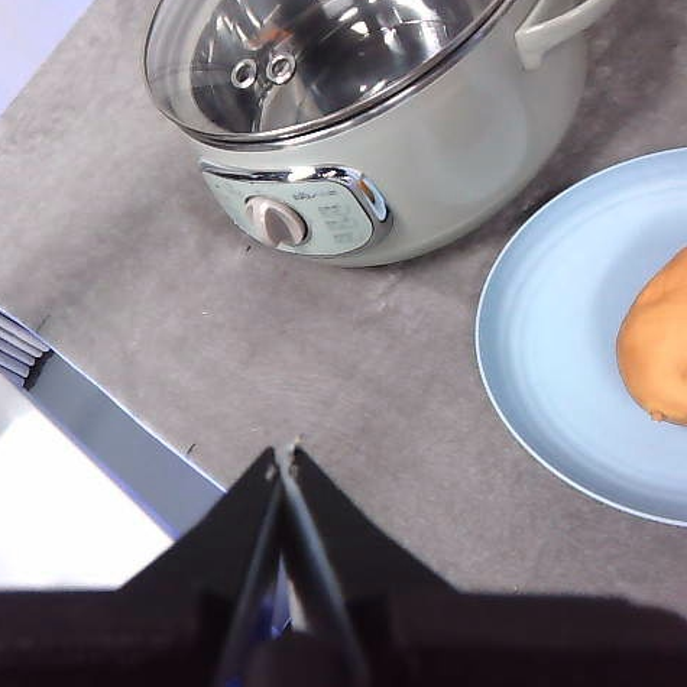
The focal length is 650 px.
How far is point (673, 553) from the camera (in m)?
0.292
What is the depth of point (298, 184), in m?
0.343
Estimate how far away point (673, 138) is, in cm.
38.2
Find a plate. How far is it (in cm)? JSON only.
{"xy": [563, 285], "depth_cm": 36.4}
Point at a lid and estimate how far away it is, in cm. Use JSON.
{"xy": [245, 65], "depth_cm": 44.8}
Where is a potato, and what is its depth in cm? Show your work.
Position in the image: (674, 343)
Opposite edges: (675, 256), (675, 421)
Apparent size = 421 - 256 = 165 px
Physical size ≈ 7.4 cm
Distance from the camera = focal length · physical size / apparent size = 650 · 7.4 / 165 = 29.2 cm
